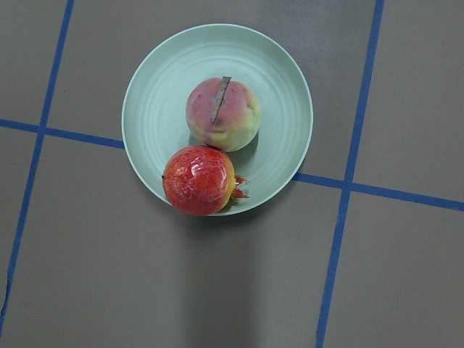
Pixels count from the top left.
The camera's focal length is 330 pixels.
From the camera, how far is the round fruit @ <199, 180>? The round fruit @ <199, 180> sits about 345 millimeters away.
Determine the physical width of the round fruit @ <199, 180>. Roughly 80 millimeters.
